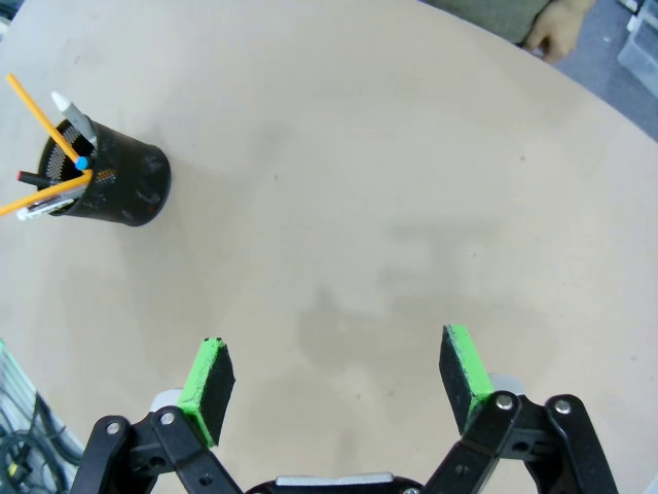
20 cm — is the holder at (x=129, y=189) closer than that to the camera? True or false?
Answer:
false
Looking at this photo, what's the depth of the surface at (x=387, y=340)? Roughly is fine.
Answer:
28 cm
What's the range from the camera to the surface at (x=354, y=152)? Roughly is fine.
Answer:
29 cm
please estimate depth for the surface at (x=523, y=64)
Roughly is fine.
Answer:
26 cm
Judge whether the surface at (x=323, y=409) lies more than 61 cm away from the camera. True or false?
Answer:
false
